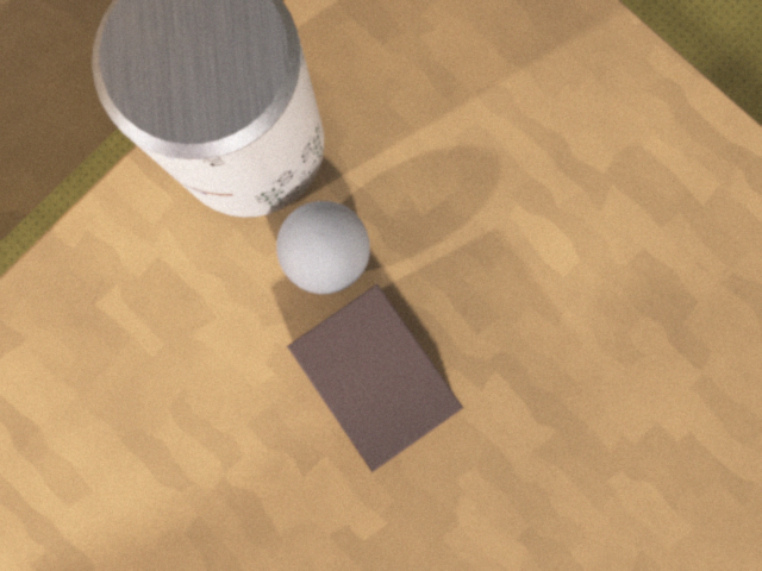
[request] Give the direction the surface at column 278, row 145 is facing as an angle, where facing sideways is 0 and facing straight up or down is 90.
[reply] Around 0°
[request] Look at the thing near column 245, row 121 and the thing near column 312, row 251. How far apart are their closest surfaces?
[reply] Around 0.8 cm
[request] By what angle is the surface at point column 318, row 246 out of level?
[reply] Around 8°
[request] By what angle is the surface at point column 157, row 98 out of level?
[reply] Around 0°
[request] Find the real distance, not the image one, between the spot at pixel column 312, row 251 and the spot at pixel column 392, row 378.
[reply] Around 6.6 cm
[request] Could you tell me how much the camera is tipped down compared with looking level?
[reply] Around 84°
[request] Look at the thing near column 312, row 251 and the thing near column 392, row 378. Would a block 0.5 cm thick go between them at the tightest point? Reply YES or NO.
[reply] YES
